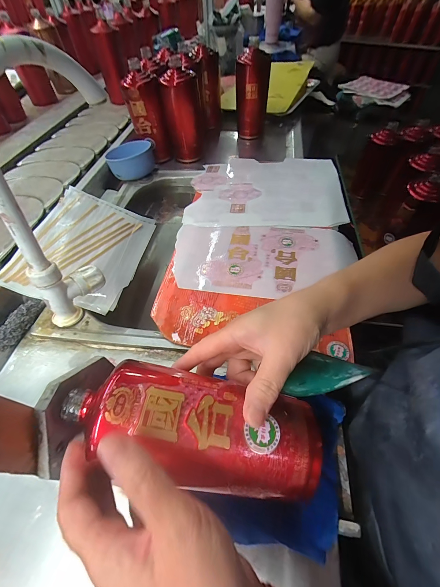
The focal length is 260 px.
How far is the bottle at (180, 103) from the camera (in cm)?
59.9
